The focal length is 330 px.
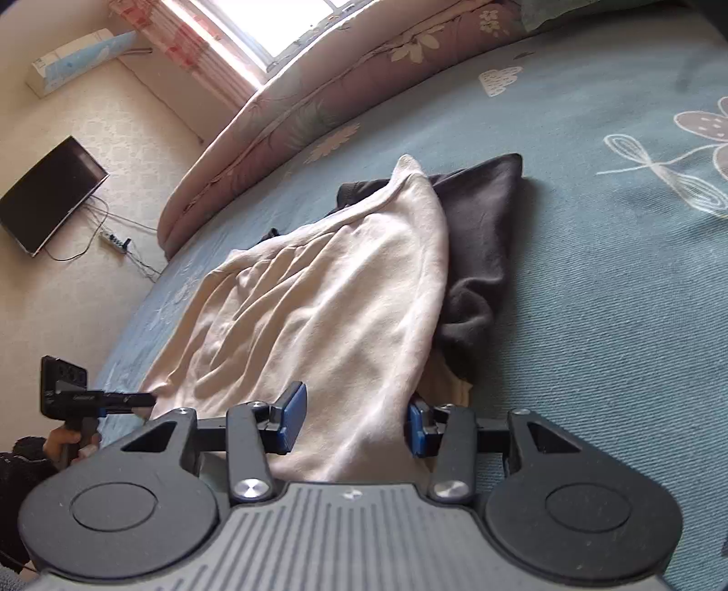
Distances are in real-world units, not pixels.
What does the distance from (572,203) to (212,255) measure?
28.18 inches

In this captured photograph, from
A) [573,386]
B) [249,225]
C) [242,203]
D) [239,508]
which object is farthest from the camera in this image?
[242,203]

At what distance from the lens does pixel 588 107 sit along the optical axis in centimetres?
21.4

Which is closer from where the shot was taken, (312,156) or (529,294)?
(529,294)

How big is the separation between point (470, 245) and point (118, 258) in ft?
6.962

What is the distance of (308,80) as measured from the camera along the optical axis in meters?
0.700

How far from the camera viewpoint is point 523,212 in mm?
202

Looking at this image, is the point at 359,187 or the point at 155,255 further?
the point at 155,255

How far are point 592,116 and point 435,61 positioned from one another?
511 millimetres

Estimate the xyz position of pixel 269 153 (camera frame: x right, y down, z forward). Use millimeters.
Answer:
(-239, -460, 886)

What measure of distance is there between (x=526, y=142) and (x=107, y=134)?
8.484ft

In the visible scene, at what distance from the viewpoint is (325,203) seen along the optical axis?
17.91 inches

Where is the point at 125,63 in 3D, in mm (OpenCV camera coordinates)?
(-1874, -2058, 1735)

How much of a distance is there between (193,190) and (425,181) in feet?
3.913

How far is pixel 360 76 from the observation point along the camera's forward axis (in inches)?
25.89

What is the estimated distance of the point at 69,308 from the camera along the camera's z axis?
1388 mm

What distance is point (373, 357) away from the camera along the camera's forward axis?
0.164m

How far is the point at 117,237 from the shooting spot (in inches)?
65.41

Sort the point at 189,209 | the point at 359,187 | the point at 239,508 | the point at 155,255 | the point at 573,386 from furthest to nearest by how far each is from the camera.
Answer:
the point at 155,255 → the point at 189,209 → the point at 359,187 → the point at 573,386 → the point at 239,508

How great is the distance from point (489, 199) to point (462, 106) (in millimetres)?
267

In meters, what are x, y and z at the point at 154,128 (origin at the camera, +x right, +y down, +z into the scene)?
(-1.509, -1.400, 1.972)

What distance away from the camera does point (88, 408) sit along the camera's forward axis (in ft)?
1.066

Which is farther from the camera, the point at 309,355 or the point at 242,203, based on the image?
the point at 242,203
